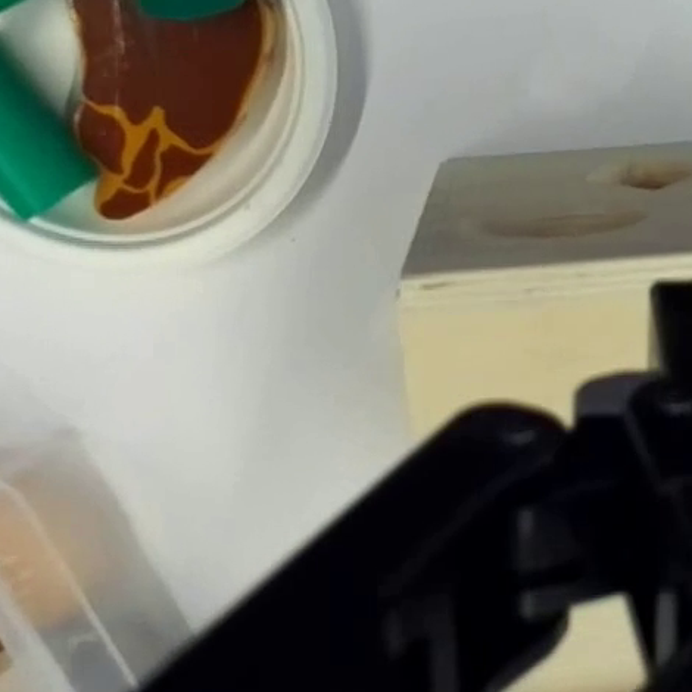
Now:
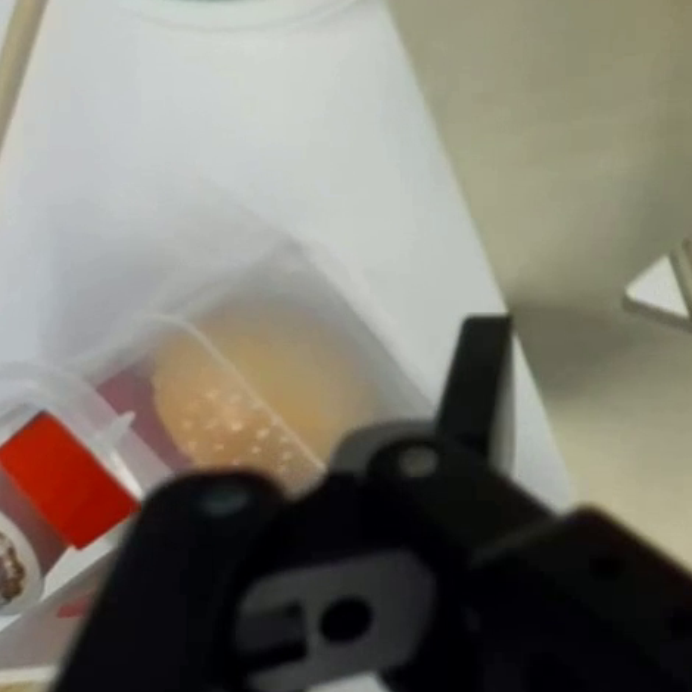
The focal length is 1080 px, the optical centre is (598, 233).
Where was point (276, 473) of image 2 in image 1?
[59, 614]
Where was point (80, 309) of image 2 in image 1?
out of view
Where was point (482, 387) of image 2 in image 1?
on the gripper
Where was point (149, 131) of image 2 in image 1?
out of view
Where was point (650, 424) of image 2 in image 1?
hidden
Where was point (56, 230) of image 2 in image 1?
out of view
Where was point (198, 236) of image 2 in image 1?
out of view
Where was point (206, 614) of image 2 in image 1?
on the gripper
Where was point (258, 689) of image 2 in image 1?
on the gripper
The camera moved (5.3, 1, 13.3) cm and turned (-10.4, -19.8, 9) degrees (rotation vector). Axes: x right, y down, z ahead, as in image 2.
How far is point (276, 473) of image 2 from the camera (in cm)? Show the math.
In image 1: (59, 614)
Lens distortion: small
With the camera's turn undone = (59, 614) rotated by (10.4, 19.8, -9) degrees = (525, 421)
Disparity in x = 525 - 276 = 249 px
Pixels from centre = 525 - 598 = -73 px
Depth = (focal length * move right - pixels from centre * move ahead) / disparity = (1080 * 5.3 - (-73) * 13.3) / 249 = (5724 - (-970.9)) / 249 = 6694.9 / 249 = 26.9 cm
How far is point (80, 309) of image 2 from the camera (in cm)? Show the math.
In image 1: out of view, so can't triangulate
Estimated depth ≈ 35.5 cm
